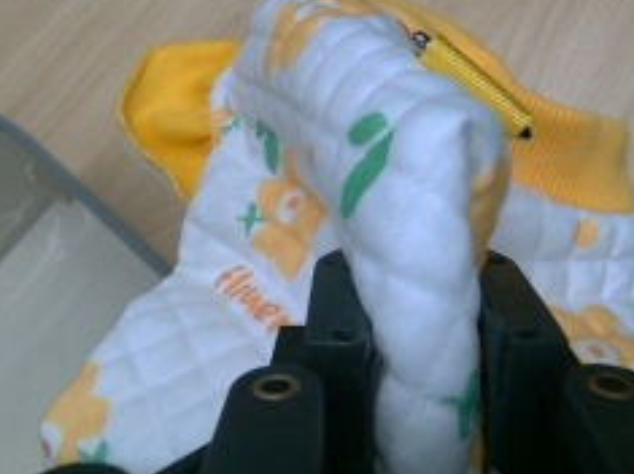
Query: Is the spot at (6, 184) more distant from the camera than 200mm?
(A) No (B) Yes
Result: (B) Yes
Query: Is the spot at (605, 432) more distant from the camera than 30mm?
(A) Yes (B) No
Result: (A) Yes
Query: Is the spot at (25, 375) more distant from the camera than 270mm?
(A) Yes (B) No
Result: (A) Yes
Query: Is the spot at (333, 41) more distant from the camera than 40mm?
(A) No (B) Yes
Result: (B) Yes
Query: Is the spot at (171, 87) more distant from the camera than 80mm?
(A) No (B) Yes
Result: (B) Yes
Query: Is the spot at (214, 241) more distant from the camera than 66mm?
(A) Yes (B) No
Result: (A) Yes
